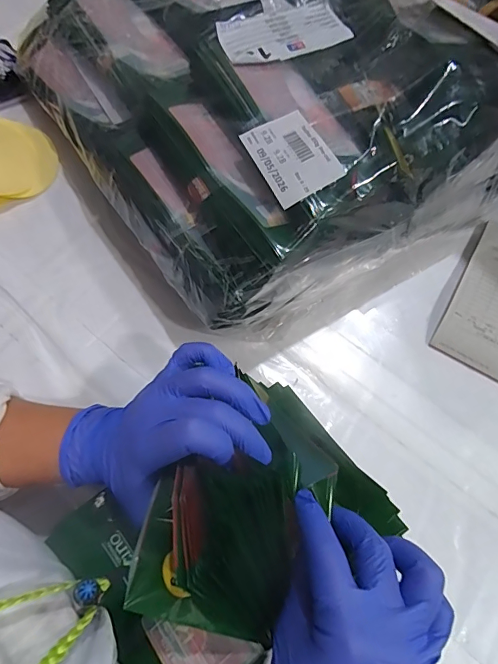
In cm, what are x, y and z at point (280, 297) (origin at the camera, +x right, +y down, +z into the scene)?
(2.4, -2.5, 32.4)

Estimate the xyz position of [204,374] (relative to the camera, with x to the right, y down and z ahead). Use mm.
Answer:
(-26, 26, 258)

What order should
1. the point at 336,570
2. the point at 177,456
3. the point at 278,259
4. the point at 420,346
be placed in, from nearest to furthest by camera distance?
1. the point at 336,570
2. the point at 177,456
3. the point at 278,259
4. the point at 420,346

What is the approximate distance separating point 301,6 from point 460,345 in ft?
1.061

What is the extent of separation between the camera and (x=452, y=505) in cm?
33.2

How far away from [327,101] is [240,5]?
11.7cm

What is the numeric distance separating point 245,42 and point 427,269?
0.260 m

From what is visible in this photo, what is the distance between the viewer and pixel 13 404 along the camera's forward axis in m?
0.312

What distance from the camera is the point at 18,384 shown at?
1.189ft

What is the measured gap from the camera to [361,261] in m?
0.353

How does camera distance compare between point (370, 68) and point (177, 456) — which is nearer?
point (177, 456)

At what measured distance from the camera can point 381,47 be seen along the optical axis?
347 millimetres

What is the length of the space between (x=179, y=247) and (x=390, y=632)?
27.1 cm

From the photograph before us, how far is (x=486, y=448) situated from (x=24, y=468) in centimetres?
36.2

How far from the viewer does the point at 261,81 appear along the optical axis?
0.338 m

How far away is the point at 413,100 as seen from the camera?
0.317 metres

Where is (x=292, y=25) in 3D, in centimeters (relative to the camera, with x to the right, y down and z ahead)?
(3.6, -25.1, 35.8)

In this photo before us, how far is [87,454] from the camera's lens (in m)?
0.294

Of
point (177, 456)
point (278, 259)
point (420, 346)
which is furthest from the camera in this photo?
point (420, 346)

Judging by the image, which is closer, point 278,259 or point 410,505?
point 278,259

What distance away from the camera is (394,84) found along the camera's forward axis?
326 mm

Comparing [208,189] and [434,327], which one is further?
[434,327]

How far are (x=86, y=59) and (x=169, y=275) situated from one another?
0.222m
